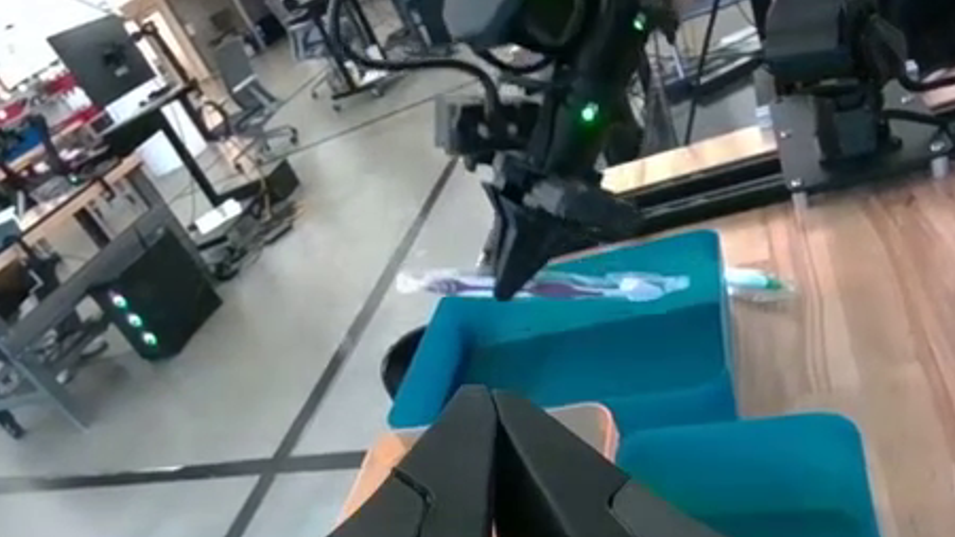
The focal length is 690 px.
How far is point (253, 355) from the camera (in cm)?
316.9
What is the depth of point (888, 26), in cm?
57.1
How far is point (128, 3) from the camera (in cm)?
522.0
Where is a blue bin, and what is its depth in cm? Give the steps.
Pixel: (637, 357)
Edges: (414, 357), (728, 324)
Size in the image = sqrt((728 - 414)**2 + (357 - 324)**2) = 316 px
Real size ~ 26.4 cm
Distance from the camera = focal length * real size / size in the image = 690 * 26.4 / 316 = 57.6 cm
